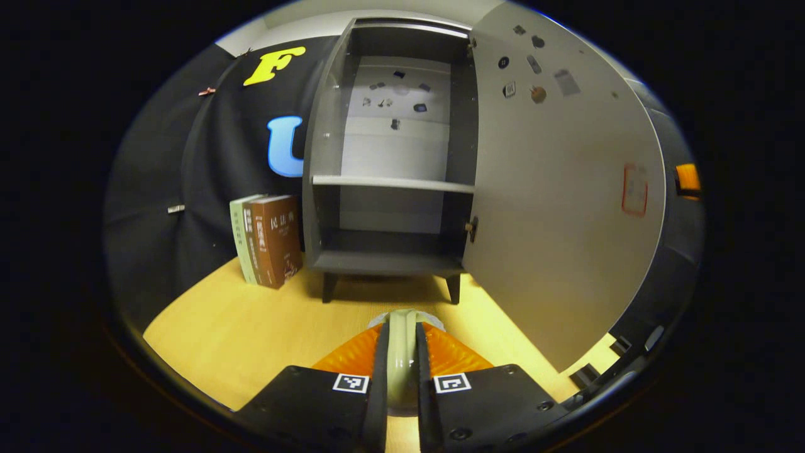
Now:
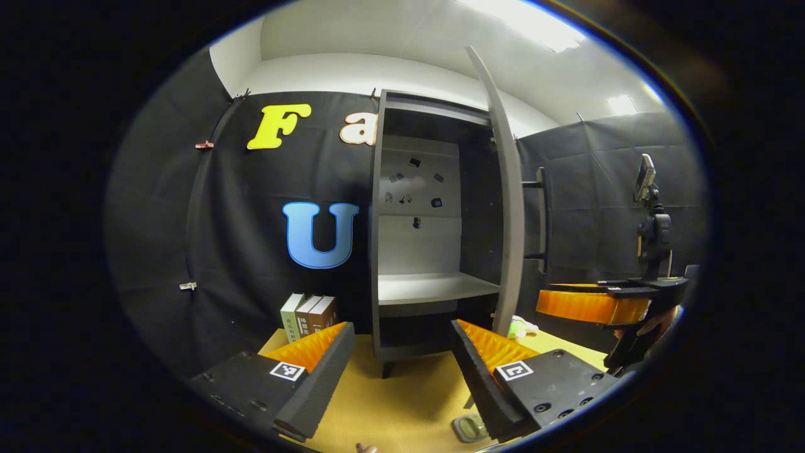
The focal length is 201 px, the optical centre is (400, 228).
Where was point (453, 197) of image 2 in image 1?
[441, 105]
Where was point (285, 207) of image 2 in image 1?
[270, 123]
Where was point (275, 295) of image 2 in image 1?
hidden
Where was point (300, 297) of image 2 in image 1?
[260, 196]
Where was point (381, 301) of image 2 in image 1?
[316, 180]
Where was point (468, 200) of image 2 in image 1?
[455, 106]
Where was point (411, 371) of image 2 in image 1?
[358, 295]
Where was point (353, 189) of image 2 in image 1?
hidden
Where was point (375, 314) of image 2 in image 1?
[308, 196]
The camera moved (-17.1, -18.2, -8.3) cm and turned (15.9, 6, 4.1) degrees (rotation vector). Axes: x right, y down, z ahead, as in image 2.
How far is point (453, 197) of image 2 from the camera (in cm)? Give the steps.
Match in image 1: (441, 105)
Lens distortion: too large to triangulate
Estimated depth ≈ 80.5 cm
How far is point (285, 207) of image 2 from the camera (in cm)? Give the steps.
Match in image 1: (270, 123)
Lens distortion: too large to triangulate
Estimated depth ≈ 76.0 cm
